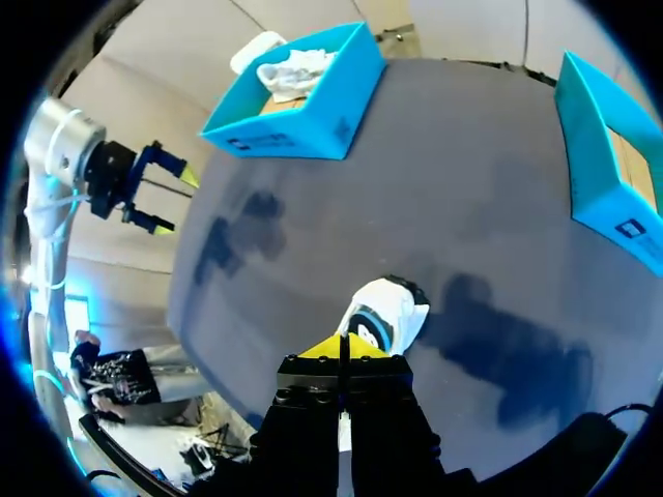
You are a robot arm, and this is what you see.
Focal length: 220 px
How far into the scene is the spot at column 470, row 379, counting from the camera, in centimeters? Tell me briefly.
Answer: It's roughly 23.4cm from the lens.
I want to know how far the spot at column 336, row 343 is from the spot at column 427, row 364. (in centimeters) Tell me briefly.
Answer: Estimated: 23.2cm.
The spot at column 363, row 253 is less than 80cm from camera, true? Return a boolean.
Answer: true
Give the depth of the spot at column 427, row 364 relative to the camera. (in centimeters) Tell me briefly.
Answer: The spot at column 427, row 364 sits about 26.5cm away.
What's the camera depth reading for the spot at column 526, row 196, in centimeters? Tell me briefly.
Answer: Somewhere near 23.3cm.
